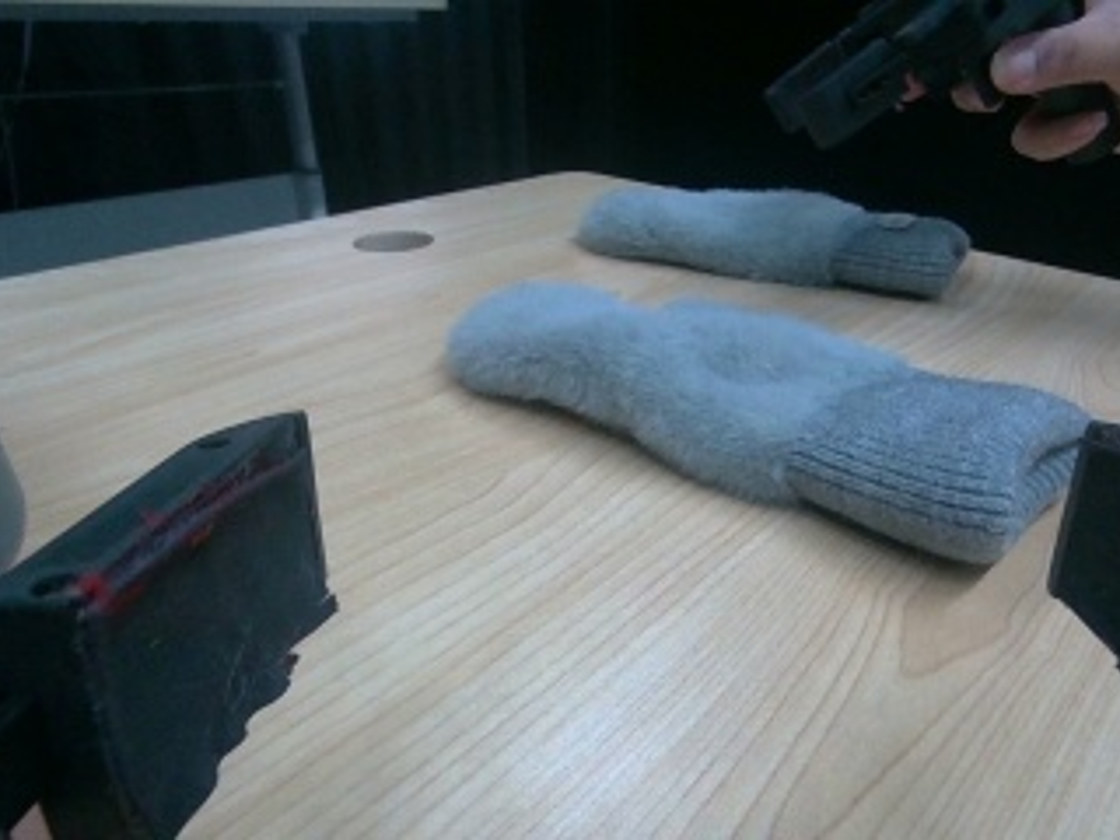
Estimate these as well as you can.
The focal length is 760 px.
From the viewpoint of this photo, the mitten near [792, 236] is 412 mm away.
The longest measurement of the mitten near [792, 236] is around 211 mm.
